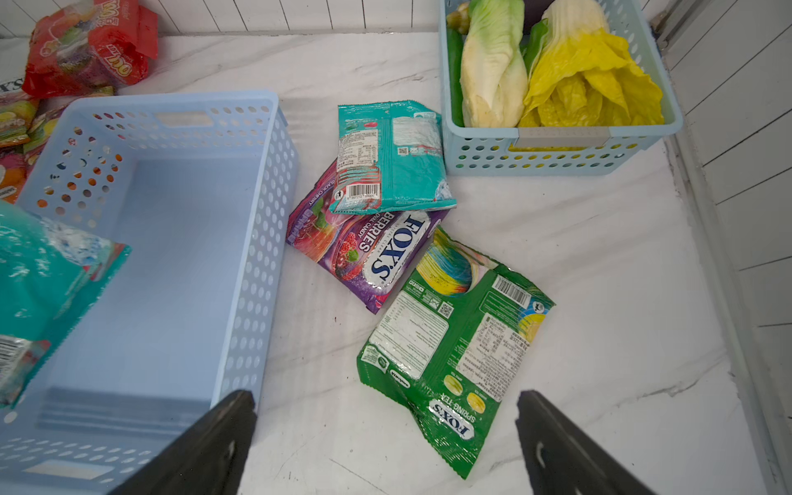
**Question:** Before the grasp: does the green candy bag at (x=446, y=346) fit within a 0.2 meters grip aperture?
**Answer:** Yes

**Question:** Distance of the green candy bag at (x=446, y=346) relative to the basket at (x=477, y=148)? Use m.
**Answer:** 0.190 meters

